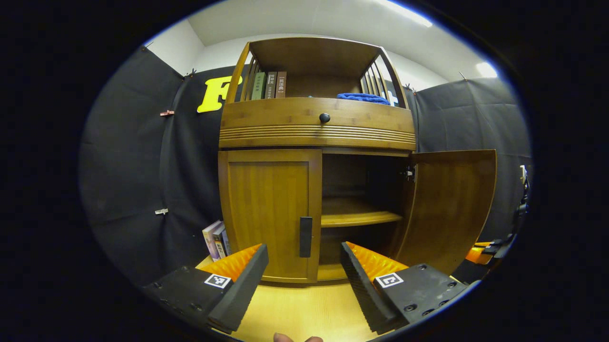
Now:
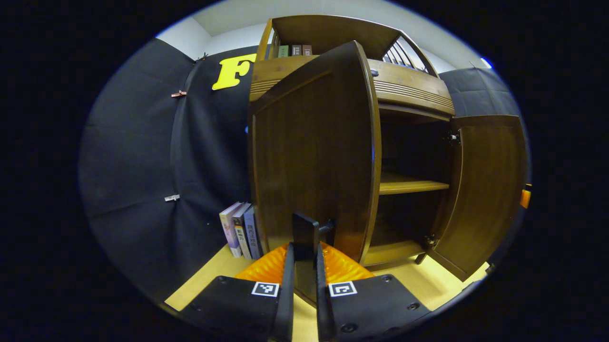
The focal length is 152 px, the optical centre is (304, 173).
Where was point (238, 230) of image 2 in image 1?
[218, 244]
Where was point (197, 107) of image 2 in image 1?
[184, 127]
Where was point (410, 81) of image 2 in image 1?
[368, 120]
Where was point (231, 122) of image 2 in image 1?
[213, 146]
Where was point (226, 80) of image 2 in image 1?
[210, 103]
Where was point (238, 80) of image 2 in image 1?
[220, 105]
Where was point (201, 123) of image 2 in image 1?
[186, 145]
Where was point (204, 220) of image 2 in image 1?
[190, 232]
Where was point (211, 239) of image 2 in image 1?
[196, 249]
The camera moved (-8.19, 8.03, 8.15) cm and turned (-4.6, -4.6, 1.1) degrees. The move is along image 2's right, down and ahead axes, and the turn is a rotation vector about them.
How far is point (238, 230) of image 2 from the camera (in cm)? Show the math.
Same point in image 1: (218, 244)
Lens distortion: too large to triangulate
Estimated depth: about 50.8 cm
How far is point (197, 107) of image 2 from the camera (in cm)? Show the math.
Same point in image 1: (184, 127)
Lens distortion: too large to triangulate
Estimated depth: about 68.5 cm
